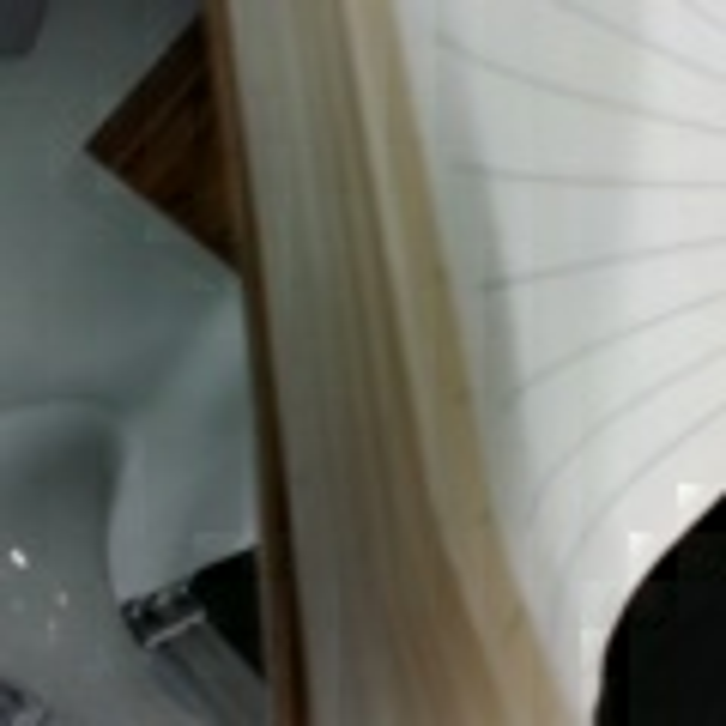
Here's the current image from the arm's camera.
Q: Estimate the distance that separates the surface at x=232, y=480 and the surface at x=148, y=196. Measure in inches.
A: ~9 in.
Q: Along the camera's depth axis, how much farther is the surface at x=111, y=662 than the surface at x=202, y=63 in inches?
A: ~2 in.
Q: Distance from the surface at x=111, y=662 to the surface at x=226, y=238 in inches?
A: ~6 in.
Q: Where along the depth axis is the surface at x=148, y=196, counting from the camera in inches?
A: ~11 in.
